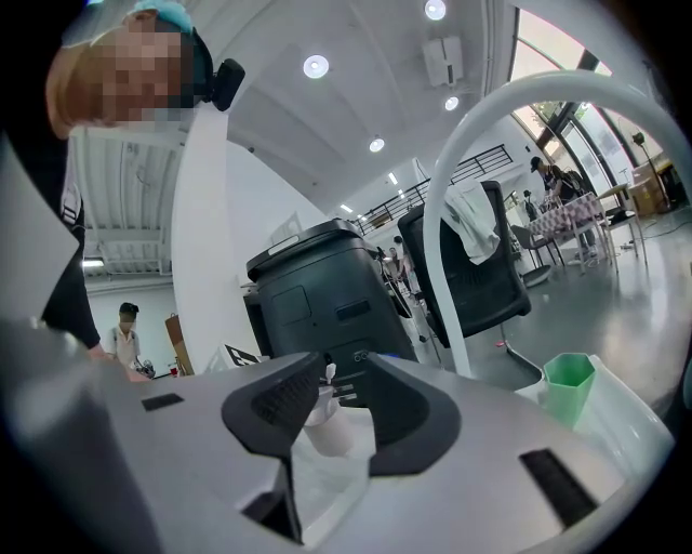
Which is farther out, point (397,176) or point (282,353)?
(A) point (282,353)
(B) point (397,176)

B

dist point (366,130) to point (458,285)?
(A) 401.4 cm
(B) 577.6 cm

B

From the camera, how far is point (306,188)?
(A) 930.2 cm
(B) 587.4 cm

B

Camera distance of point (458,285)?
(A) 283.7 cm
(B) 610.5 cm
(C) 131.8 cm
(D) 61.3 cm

D

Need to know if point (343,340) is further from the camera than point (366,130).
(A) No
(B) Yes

A

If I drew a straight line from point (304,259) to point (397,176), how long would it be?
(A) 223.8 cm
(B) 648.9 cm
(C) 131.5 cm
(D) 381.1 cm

B

